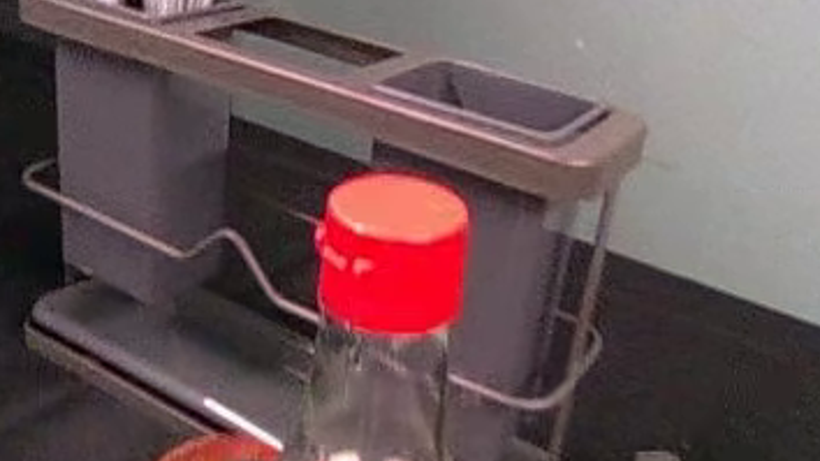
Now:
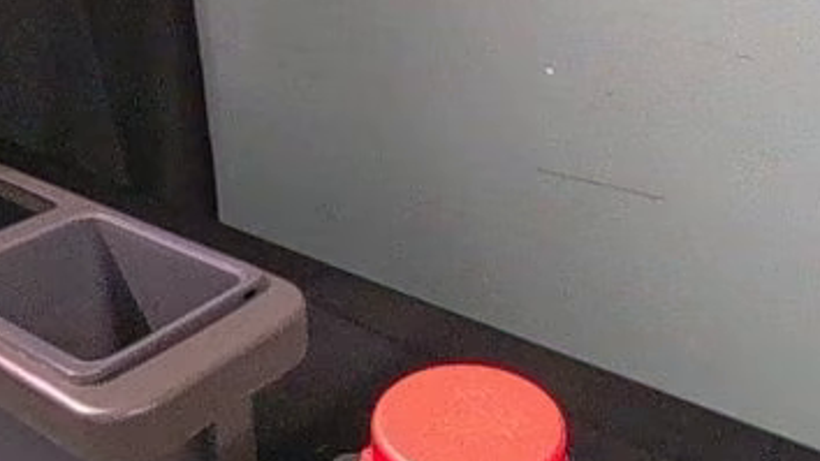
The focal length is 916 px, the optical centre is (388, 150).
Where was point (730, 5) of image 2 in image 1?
out of view
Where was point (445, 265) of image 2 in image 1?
hidden
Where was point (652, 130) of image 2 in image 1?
[667, 104]
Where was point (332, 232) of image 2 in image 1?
hidden
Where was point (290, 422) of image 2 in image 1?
hidden
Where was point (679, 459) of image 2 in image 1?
[753, 338]
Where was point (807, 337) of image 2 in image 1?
[783, 291]
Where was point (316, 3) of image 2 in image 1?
out of view
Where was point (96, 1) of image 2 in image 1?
out of view
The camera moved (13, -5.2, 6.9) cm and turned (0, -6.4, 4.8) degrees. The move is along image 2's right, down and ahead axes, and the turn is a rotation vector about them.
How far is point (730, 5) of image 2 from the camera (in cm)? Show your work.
Same point in image 1: out of view, so can't triangulate
Estimated depth ≈ 65.3 cm
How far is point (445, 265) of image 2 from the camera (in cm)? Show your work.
Same point in image 1: hidden, so can't triangulate
Estimated depth ≈ 89.5 cm
